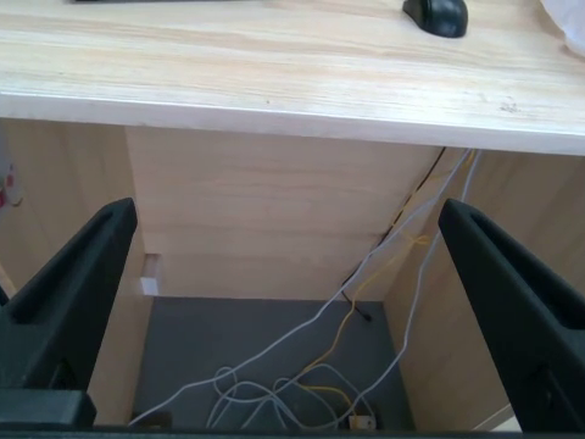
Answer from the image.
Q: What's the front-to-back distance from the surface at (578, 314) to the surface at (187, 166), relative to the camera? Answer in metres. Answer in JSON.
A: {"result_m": 0.763}
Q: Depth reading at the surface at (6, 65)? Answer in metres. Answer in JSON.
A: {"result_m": 0.299}
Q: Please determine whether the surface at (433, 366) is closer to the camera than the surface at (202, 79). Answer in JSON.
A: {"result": false}
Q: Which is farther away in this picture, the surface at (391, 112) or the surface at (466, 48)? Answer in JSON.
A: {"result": "surface at (466, 48)"}
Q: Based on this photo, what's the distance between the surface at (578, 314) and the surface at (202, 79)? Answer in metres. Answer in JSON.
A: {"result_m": 0.294}
